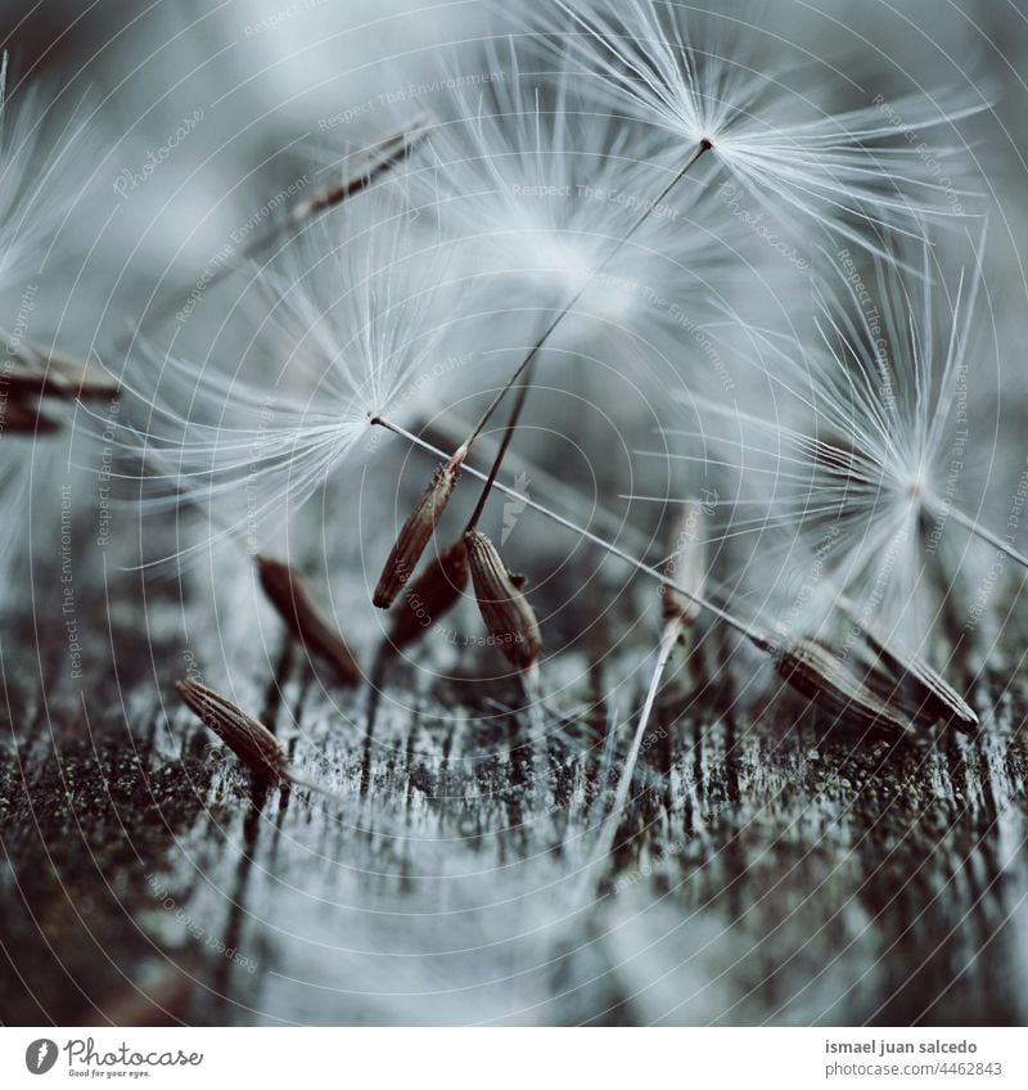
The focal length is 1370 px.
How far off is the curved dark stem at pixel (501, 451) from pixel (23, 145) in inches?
Approx. 0.5 in
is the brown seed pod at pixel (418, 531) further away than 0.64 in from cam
Yes
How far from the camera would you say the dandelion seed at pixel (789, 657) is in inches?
Approx. 1.1 in
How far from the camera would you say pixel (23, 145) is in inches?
Approx. 1.1 in
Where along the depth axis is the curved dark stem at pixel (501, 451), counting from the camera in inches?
Approx. 1.1 in
